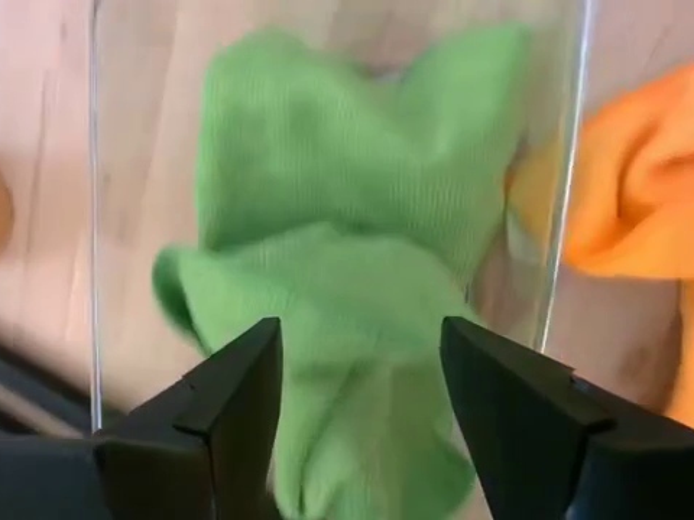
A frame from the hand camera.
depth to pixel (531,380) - 74 mm.
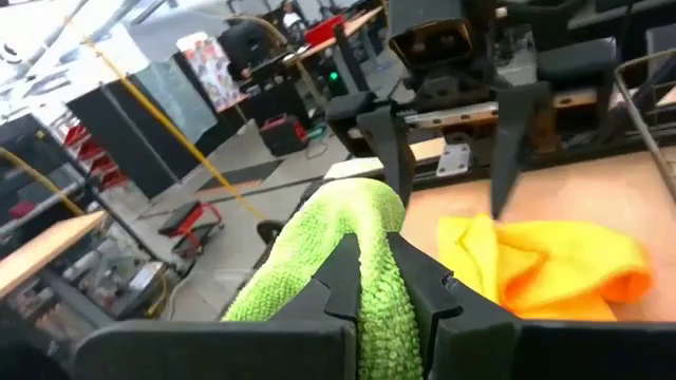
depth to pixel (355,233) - 103 mm.
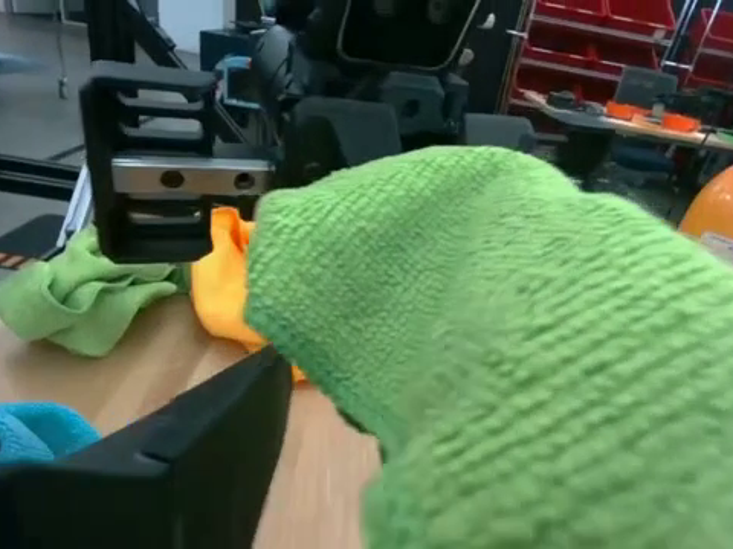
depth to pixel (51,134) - 3119 mm.
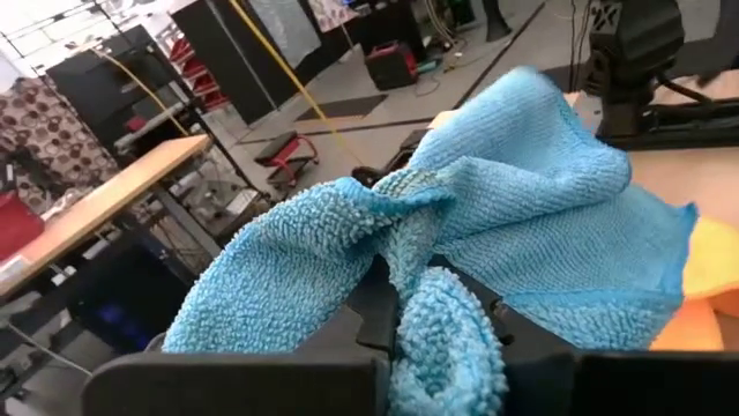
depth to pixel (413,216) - 97 mm.
